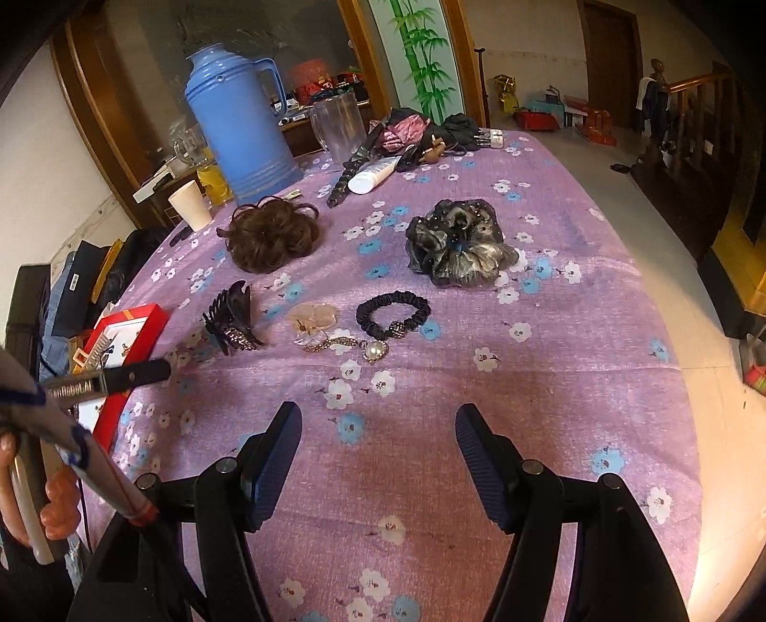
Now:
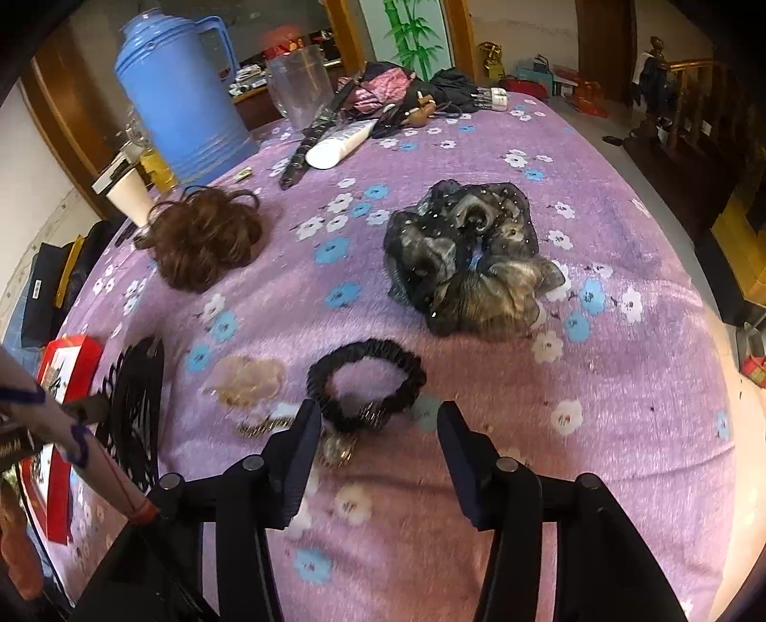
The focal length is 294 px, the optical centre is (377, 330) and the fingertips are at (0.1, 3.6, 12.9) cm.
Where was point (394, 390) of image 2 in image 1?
[410, 316]
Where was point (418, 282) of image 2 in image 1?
[425, 254]
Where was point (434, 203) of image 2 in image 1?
[436, 213]
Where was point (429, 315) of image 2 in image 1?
[432, 273]
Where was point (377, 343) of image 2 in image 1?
[400, 293]
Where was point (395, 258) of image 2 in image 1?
[412, 241]
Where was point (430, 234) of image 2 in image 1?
[432, 228]
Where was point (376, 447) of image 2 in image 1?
[399, 348]
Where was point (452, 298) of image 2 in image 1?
[445, 262]
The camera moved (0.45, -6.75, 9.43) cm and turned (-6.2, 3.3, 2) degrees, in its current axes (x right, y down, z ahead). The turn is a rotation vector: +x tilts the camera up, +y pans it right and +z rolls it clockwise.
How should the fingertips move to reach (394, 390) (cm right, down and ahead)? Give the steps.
Match in image 1: (410, 316)
Lens distortion: small
Without the rotation = (410, 316) rotated by (6.2, -3.3, -2) degrees = (392, 283)
Parallax in y = 283 - 390 = -107 px
Pixels from centre = 283 - 330 = -47 px
Depth = (focal length * move down - pixels from centre * move ahead) / parallax = (294 * (-6.75) - (-47) * 9.43) / (-107) = (-1984.5 - (-443.21)) / (-107) = -1541.29 / (-107) = 14.4 cm
Right of the camera = (x - centre x) * depth / focal length = (394 - 377) * 14.4 / 294 = 0.8 cm
Down from the camera = (y - centre y) * depth / focal length = (390 - 330) * 14.4 / 294 = 2.9 cm
Offset = (right, down, depth) - fingertips = (0.8, 2.9, 14.4) - (0.1, 3.6, 12.9) = (0.7, -0.7, 1.5) cm
Is that point where the fingertips would close? no
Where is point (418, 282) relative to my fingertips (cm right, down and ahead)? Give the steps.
Match in image 1: (425, 254)
Lens distortion: small
Without the rotation = (425, 254) rotated by (6.2, -3.3, -2) degrees = (406, 218)
Parallax in y = 218 - 282 = -64 px
Pixels from centre = 218 - 330 = -112 px
Depth = (focal length * move down - pixels from centre * move ahead) / parallax = (294 * (-6.75) - (-112) * 9.43) / (-64) = (-1984.5 - (-1056.16)) / (-64) = -928.34 / (-64) = 14.5 cm
Right of the camera = (x - centre x) * depth / focal length = (418 - 377) * 14.5 / 294 = 2.0 cm
Down from the camera = (y - centre y) * depth / focal length = (282 - 330) * 14.5 / 294 = -2.4 cm
Offset = (right, down, depth) - fingertips = (2.0, -2.4, 14.5) - (0.1, 3.6, 12.9) = (1.9, -6.0, 1.6) cm
Is that point where the fingertips would close? no
